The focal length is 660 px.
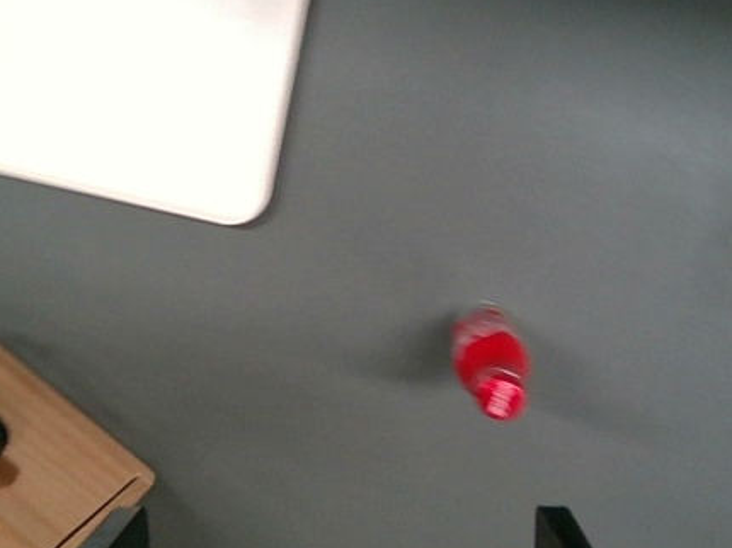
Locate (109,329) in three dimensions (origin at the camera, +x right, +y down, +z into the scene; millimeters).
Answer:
(-242, 53, 620)

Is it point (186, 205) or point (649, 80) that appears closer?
point (649, 80)

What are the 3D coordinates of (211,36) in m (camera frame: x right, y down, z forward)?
(-0.132, -0.204, 0.571)

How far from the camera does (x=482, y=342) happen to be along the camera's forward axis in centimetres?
45.6

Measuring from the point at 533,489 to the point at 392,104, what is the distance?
37.0cm

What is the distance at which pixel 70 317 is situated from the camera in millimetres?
623

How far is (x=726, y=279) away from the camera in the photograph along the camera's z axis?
1.822 ft

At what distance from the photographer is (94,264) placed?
61.2cm

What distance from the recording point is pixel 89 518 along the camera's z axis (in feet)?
1.75

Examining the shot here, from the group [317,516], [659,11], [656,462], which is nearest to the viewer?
[659,11]

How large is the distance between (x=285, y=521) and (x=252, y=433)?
0.09 metres

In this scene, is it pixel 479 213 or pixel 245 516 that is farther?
pixel 245 516

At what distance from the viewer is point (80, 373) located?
63.0 centimetres

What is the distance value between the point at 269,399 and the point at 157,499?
6.24 inches

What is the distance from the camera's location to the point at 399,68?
560mm

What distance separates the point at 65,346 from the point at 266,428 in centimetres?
20.8

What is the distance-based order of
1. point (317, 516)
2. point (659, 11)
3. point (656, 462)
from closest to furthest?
point (659, 11) → point (656, 462) → point (317, 516)

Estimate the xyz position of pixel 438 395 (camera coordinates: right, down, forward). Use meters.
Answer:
(0.066, 0.111, 0.596)

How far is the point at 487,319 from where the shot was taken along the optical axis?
0.52 m

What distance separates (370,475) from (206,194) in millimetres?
300

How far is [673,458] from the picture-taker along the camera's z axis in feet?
1.91

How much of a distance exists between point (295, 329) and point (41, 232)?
254 mm

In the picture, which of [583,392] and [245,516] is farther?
[245,516]
